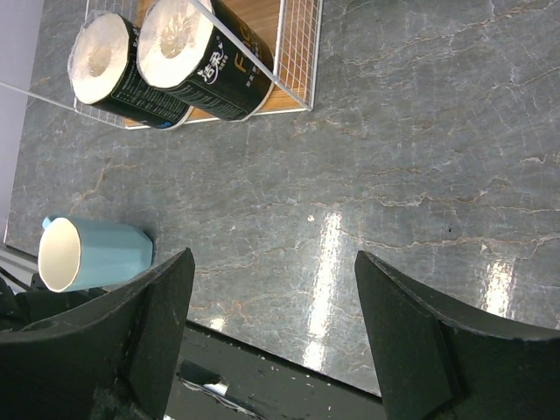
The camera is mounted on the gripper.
[request] For this image, determine the depth of the spot at 87,297. Tell me briefly.
[reply] About 51.3 cm.
[request] Compared to the spot at 382,311, how much farther from the lens is the spot at 323,380? Tell me briefly.
[reply] Depth difference is 22.6 cm.
[request] Can you tell me which is farther away, the spot at 399,135 or the spot at 102,183? Tell me briefly.
[reply] The spot at 102,183, by depth.
